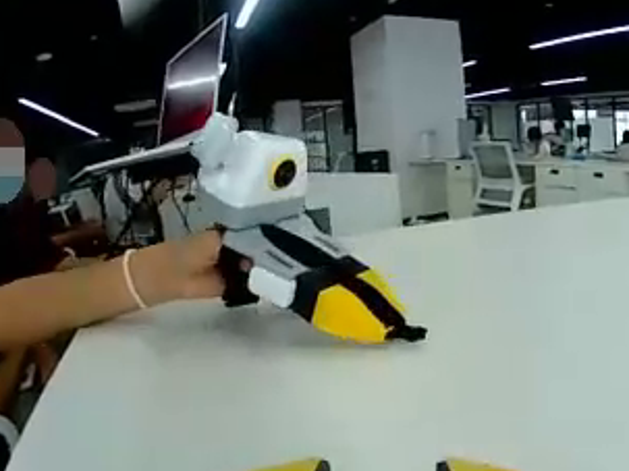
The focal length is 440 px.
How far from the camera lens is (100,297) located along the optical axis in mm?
377

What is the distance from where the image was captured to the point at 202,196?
0.335 meters

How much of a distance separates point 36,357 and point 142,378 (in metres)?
0.585

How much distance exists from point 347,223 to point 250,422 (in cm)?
203.8

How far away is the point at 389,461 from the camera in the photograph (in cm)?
16.8

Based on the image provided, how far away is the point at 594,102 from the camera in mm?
4801

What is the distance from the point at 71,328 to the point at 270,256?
0.245 metres

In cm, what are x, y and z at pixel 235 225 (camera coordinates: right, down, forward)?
(-5.8, -0.8, 31.7)

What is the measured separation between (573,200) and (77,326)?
3064 mm

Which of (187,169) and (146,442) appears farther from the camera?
(187,169)

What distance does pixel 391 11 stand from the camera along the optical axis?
4761 mm

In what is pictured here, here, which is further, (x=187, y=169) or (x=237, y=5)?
(x=237, y=5)

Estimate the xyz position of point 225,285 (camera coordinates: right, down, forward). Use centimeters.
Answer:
(-7.5, 4.0, 35.8)

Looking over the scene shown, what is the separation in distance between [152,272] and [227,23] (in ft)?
2.000

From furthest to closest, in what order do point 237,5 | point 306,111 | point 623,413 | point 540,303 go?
point 306,111
point 237,5
point 540,303
point 623,413

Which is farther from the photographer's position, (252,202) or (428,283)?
(428,283)

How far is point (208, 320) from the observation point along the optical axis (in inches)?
15.08

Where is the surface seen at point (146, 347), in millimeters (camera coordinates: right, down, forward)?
(-141, 88, 334)

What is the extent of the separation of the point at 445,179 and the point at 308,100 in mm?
2288

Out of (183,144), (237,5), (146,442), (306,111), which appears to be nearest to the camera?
(146,442)

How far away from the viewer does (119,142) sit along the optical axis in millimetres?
5502

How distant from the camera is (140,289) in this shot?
368mm

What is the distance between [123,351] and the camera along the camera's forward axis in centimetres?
32.9
